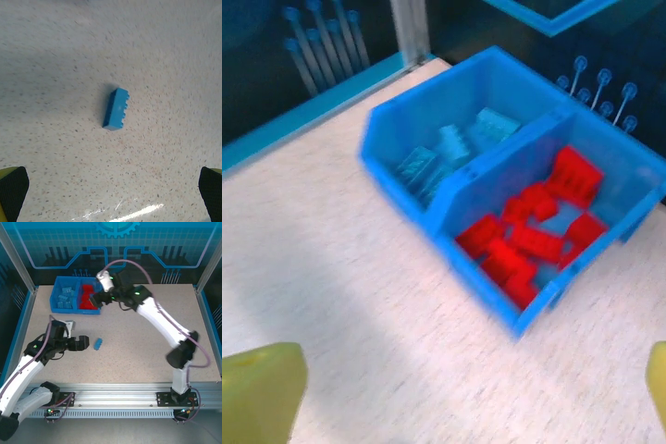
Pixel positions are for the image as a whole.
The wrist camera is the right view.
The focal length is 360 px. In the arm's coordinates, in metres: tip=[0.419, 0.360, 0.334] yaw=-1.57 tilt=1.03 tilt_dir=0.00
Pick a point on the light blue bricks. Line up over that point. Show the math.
Light blue bricks: pixel (451, 148)
Going straight down, the gripper lands at: (473, 431)
Error right in the picture ≈ -0.031 m
Error up in the picture ≈ 0.347 m
Picture right, in the arm's axes = (cos(yaw), sin(yaw)) = (cos(-1.57), sin(-1.57)) = (0.001, -1.000)
Picture up, in the arm's axes = (-sin(yaw), cos(yaw)) = (1.000, 0.001)
Move = error right · picture right + error up · picture up = -0.031 · (0.001, -1.000) + 0.347 · (1.000, 0.001) = (0.347, 0.031) m
Goal = tip + move = (0.419, 0.360) + (0.347, 0.031) = (0.766, 0.391) m
Distance to move = √(0.347² + 0.031²) = 0.348 m
Lined up before moving (within 0.02 m)? 0.348 ≥ 0.02, so no
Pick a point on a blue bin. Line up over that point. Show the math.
Blue bin: pixel (414, 209)
Going straight down, the gripper lands at: (473, 431)
Error right in the picture ≈ -0.068 m
Error up in the picture ≈ 0.226 m
Picture right, in the arm's axes = (cos(yaw), sin(yaw)) = (cos(-1.57), sin(-1.57)) = (0.001, -1.000)
Picture up, in the arm's axes = (-sin(yaw), cos(yaw)) = (1.000, 0.001)
Move = error right · picture right + error up · picture up = -0.068 · (0.001, -1.000) + 0.226 · (1.000, 0.001) = (0.226, 0.068) m
Goal = tip + move = (0.419, 0.360) + (0.226, 0.068) = (0.645, 0.428) m
Distance to move = √(0.226² + 0.068²) = 0.236 m
Lined up before moving (within 0.02 m)? 0.236 ≥ 0.02, so no
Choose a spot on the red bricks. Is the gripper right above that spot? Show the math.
Red bricks: pixel (533, 231)
Going straight down, the gripper lands at: (473, 431)
Error right in the picture ≈ 0.075 m
Error up in the picture ≈ 0.216 m
Picture right, in the arm's axes = (cos(yaw), sin(yaw)) = (cos(-1.57), sin(-1.57)) = (0.001, -1.000)
Picture up, in the arm's axes = (-sin(yaw), cos(yaw)) = (1.000, 0.001)
Move = error right · picture right + error up · picture up = 0.075 · (0.001, -1.000) + 0.216 · (1.000, 0.001) = (0.216, -0.075) m
Goal = tip + move = (0.419, 0.360) + (0.216, -0.075) = (0.635, 0.285) m
Distance to move = √(0.216² + (-0.075)²) = 0.229 m
Lined up (within 0.02 m)? 0.229 ≥ 0.02, so no
